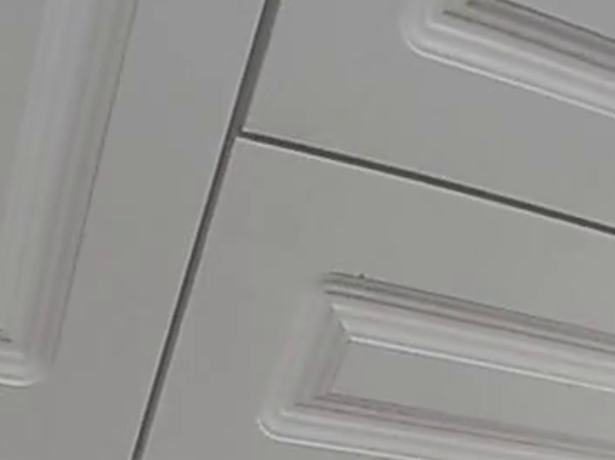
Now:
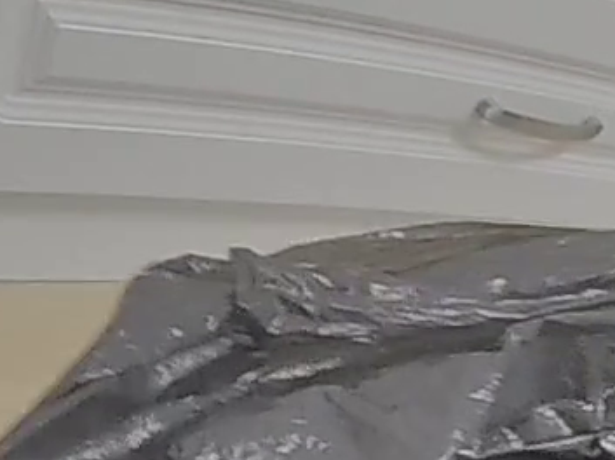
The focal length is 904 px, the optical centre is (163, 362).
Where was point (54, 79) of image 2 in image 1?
[333, 395]
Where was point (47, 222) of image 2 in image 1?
out of view
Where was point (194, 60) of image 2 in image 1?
[485, 387]
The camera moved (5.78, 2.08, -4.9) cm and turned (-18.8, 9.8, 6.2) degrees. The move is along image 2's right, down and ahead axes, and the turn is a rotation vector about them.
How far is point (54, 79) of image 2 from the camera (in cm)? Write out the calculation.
Same point in image 1: (333, 395)
Lens distortion: too large to triangulate
Depth by eye ≈ 45.4 cm
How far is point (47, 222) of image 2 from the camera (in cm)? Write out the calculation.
Same point in image 1: out of view, so can't triangulate
Depth by eye ≈ 53.6 cm
